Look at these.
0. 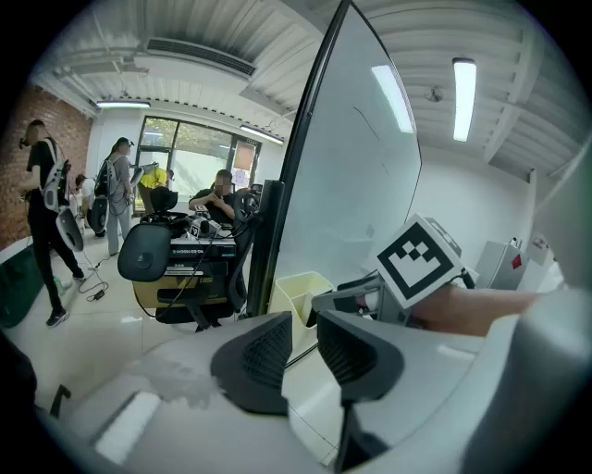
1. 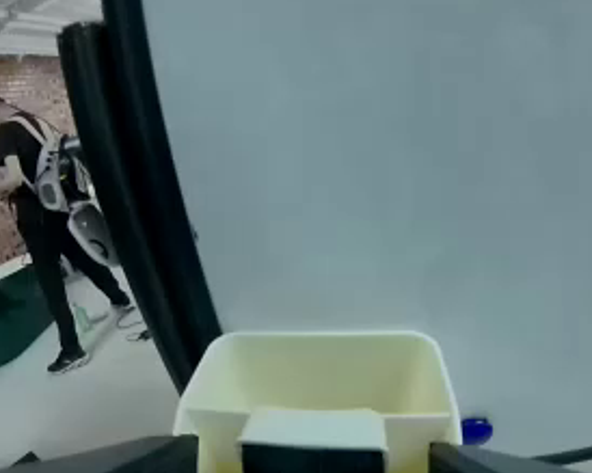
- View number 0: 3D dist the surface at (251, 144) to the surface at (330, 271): 4.10m.
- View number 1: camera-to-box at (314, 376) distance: 0.18m.
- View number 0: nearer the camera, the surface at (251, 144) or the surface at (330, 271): The surface at (330, 271).
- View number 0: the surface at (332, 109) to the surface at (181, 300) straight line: 0.83m.
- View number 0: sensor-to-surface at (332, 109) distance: 0.19m.
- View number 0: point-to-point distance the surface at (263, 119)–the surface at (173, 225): 3.63m.
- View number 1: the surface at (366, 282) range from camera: 0.16m.
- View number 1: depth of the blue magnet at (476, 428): 0.18m.
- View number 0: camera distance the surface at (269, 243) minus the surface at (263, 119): -2.61m.
